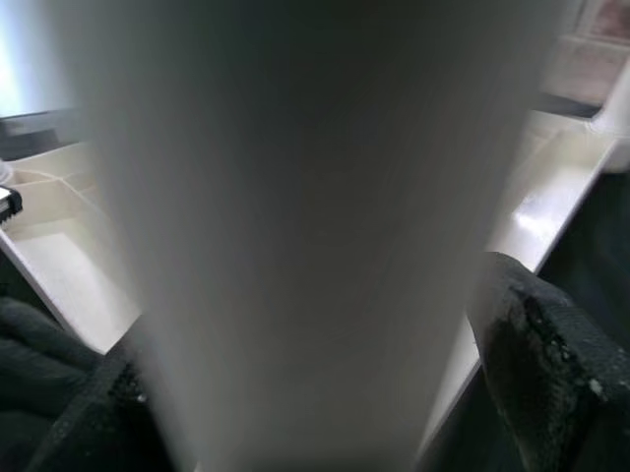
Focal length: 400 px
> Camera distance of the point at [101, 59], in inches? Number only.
1.8
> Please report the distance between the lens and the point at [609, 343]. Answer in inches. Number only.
2.6
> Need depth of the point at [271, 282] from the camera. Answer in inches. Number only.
2.3
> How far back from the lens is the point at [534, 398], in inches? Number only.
2.6
